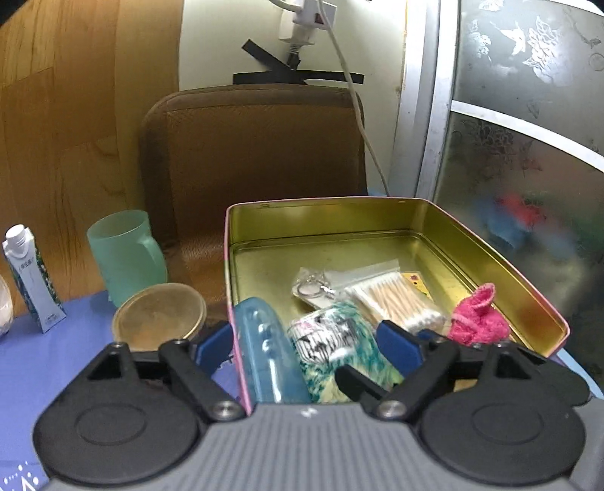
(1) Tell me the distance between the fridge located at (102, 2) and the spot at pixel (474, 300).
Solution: Not in this picture.
(2) What's the depth of the spot at pixel (381, 303) in this frame?
Solution: 8.9 inches.
(3) Check: the tin located at (491, 264) nearer than 20 inches to camera?
Solution: Yep.
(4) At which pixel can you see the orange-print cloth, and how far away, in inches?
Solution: Orange-print cloth not found.
